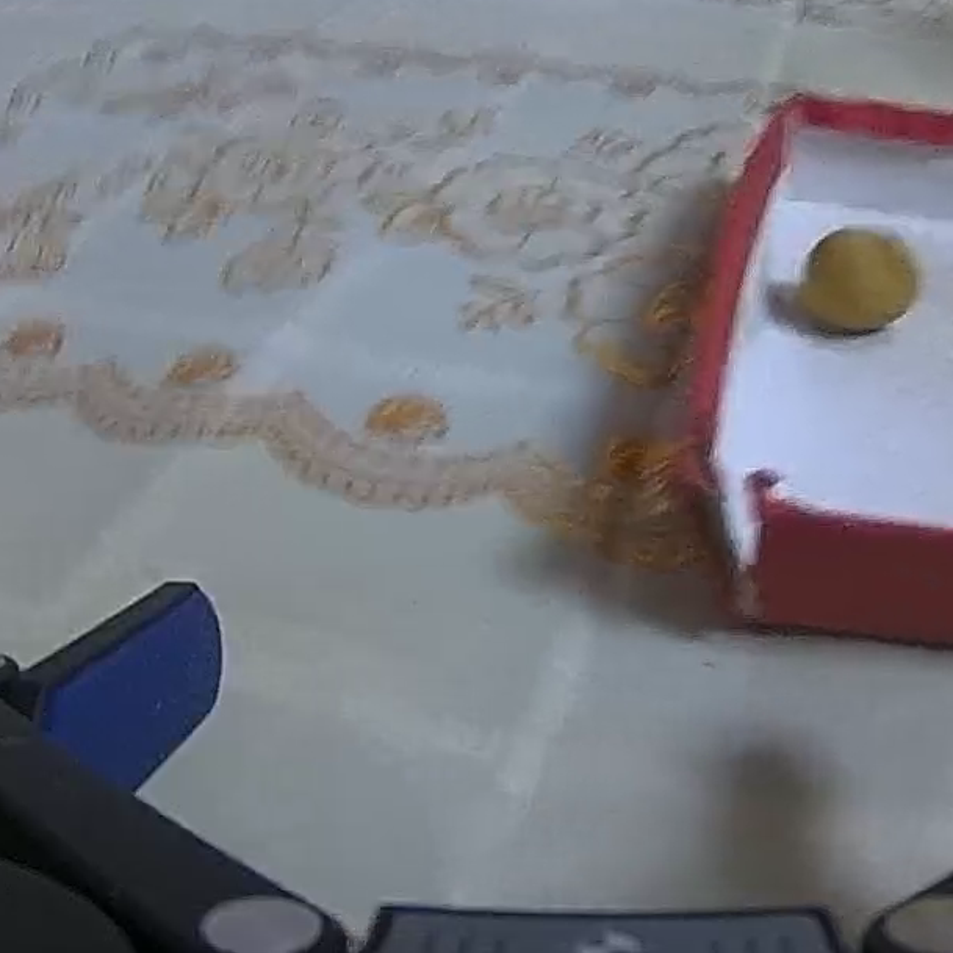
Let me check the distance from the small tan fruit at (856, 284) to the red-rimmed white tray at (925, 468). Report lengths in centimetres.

About 5.5 centimetres

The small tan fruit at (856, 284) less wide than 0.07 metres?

Yes

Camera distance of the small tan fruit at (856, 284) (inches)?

About 11.0 inches

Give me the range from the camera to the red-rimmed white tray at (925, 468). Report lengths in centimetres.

About 24.3 centimetres

